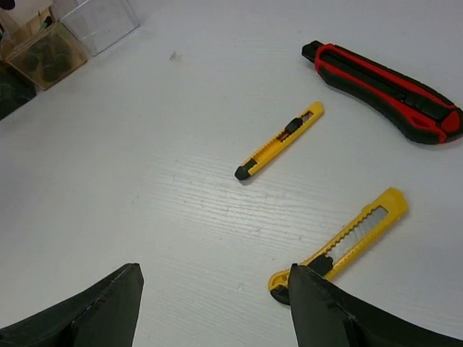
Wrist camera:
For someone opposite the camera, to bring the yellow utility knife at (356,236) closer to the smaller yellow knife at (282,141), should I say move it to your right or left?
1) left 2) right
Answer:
2
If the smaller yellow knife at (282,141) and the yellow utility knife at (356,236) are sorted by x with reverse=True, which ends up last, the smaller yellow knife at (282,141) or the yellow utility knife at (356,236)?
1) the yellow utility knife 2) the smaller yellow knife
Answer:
2
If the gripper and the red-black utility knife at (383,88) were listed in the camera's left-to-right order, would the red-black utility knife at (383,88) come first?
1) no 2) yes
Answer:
1
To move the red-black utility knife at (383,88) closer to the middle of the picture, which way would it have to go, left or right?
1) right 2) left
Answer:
2
